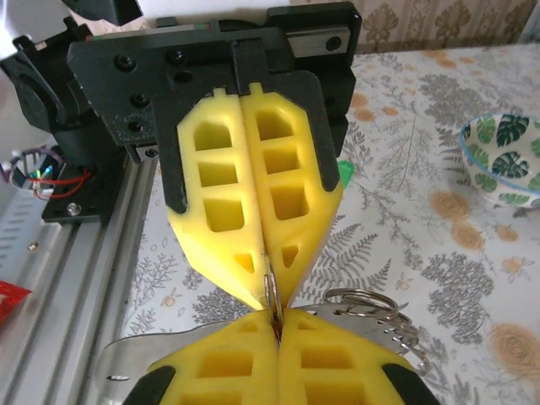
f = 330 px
In this image, is the leaf-patterned bowl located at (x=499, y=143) less than 16 cm from the tips of the fingers? -> No.
